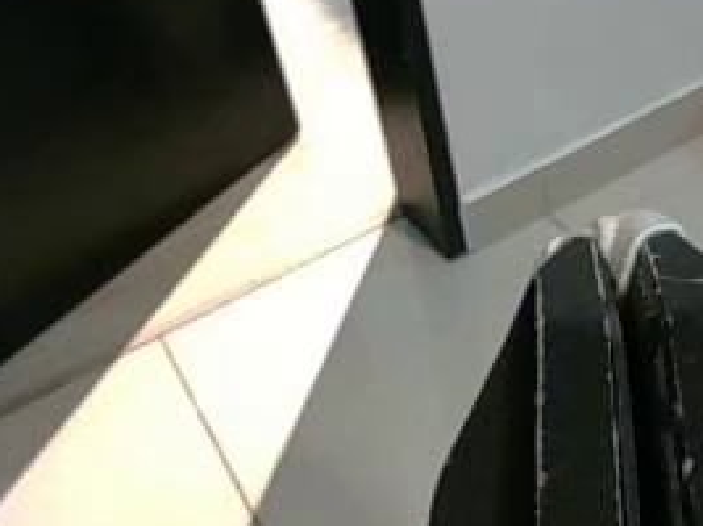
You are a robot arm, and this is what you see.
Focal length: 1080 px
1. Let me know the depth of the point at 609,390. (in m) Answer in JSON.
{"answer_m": 0.08}
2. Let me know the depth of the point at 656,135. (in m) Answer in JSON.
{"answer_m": 1.38}
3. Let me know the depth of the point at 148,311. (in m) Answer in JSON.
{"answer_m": 1.39}
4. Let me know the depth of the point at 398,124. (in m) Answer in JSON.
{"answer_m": 1.27}
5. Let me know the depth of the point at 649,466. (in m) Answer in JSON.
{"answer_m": 0.07}
